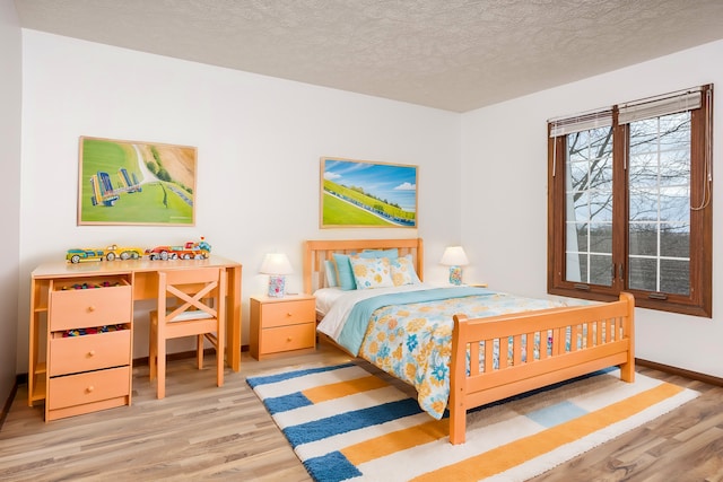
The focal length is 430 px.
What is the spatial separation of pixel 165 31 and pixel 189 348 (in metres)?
2.64

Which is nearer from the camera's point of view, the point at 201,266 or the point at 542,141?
the point at 201,266

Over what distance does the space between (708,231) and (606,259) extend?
0.88 metres

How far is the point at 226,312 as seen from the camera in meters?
4.01

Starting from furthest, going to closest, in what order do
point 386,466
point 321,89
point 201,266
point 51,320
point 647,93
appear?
point 321,89, point 647,93, point 201,266, point 51,320, point 386,466

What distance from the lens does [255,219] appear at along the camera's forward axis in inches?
165

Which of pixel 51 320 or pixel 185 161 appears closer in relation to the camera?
pixel 51 320

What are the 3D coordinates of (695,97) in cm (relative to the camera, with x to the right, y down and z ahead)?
(267, -115, 342)

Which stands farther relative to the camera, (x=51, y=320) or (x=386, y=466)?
(x=51, y=320)

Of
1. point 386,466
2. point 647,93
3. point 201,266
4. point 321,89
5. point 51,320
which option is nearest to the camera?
point 386,466

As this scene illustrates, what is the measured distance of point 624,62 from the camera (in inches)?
148

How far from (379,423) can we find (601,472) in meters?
1.18

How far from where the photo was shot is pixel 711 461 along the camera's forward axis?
222cm

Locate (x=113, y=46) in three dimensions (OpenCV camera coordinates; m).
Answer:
(-2.06, -1.61, 3.55)

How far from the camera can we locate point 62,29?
325 cm

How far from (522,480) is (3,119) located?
11.7 ft

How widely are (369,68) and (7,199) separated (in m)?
2.96

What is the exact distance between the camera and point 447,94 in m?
4.73

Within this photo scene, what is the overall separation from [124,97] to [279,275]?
2032mm

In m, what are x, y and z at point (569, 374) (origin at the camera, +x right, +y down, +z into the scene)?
(1.39, 0.89, 2.86)

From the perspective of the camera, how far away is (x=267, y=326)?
3.84 metres

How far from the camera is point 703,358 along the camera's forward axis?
3416 mm

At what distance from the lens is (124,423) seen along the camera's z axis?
2578 mm
